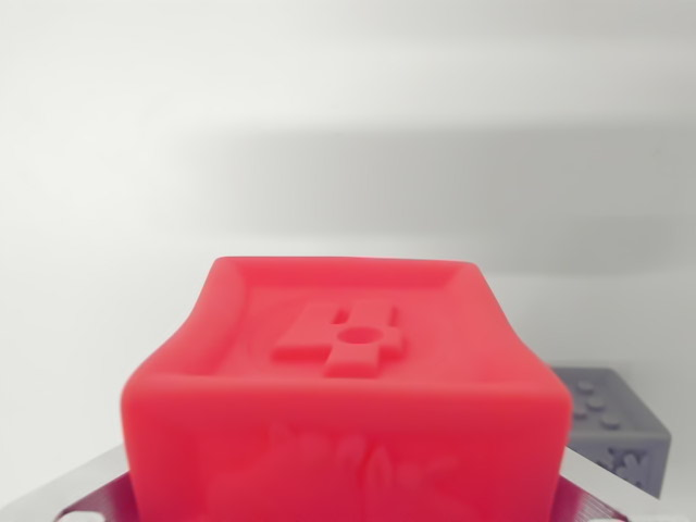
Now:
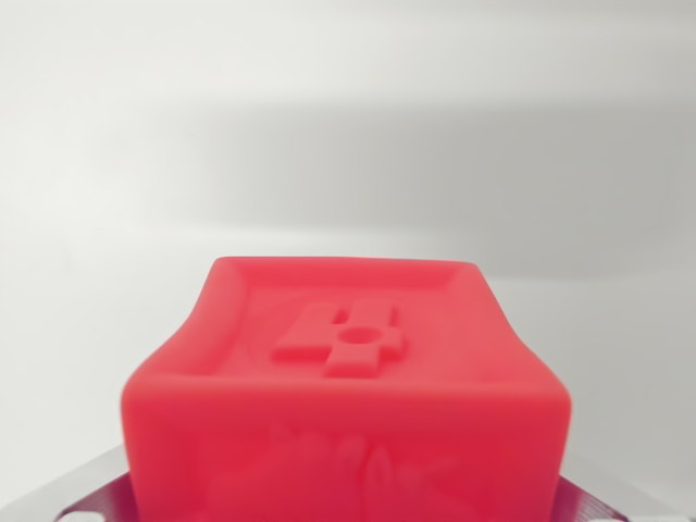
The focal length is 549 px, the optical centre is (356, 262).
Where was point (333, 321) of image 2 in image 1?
moved
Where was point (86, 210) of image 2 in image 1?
out of view
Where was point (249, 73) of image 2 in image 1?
out of view
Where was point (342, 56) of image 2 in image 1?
out of view
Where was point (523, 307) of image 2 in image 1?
[342, 119]
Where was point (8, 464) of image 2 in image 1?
out of view
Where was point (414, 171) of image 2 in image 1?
out of view
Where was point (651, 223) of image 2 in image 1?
[465, 18]
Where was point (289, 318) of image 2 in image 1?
moved
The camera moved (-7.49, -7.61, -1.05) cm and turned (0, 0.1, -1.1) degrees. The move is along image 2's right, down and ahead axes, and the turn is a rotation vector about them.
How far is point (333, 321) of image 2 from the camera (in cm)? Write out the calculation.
Match in image 1: it moved, so can't triangulate
Depth ≈ 8.6 cm
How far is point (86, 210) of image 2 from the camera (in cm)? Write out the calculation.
Match in image 1: out of view, so can't triangulate
Depth ≈ 22.1 cm
